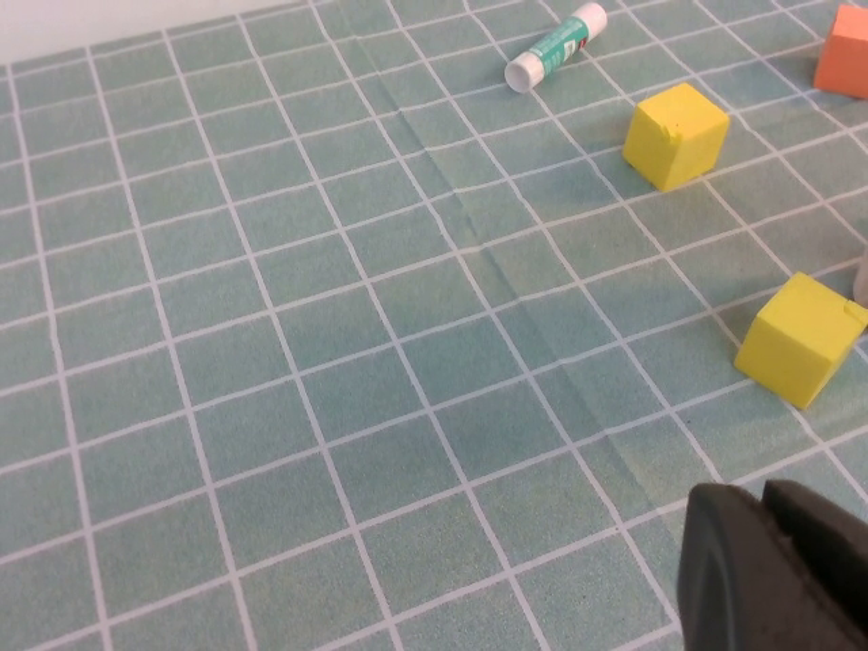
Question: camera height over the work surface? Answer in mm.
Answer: 303 millimetres

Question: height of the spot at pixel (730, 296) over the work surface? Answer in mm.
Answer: 0 millimetres

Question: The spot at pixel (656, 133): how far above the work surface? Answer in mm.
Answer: 29 millimetres

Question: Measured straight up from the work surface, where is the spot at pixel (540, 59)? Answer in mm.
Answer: 18 millimetres

